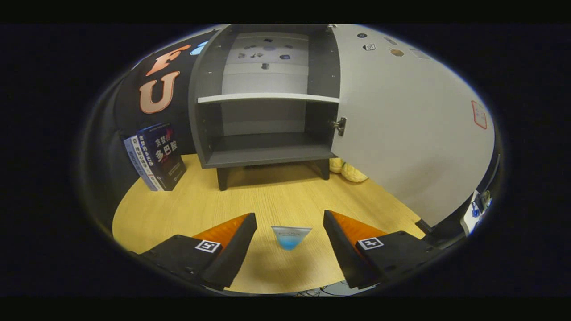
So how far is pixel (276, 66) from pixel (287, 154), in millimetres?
448mm
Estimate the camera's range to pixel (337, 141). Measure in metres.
0.406m
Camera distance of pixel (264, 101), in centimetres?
54.8cm
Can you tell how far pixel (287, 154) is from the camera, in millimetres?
409mm
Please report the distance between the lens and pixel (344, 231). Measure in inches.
3.8in
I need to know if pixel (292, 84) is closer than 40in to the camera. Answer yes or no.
yes
